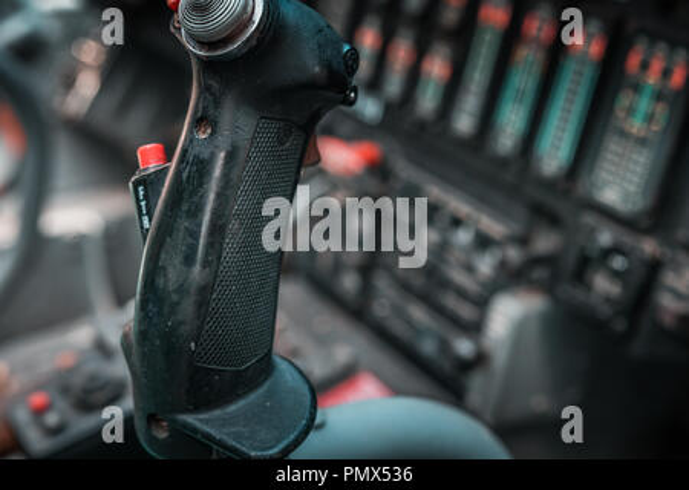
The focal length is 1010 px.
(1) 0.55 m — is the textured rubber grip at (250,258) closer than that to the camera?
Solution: Yes
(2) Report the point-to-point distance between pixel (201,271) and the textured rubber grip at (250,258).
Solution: Just about 0.020 m.
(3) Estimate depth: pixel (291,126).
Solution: Looks like 0.369 m.
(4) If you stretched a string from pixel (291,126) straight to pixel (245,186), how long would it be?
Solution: About 0.028 m, straight-line.
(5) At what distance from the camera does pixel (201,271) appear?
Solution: I'd estimate 0.362 m.
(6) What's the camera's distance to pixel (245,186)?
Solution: 0.363 m or so.
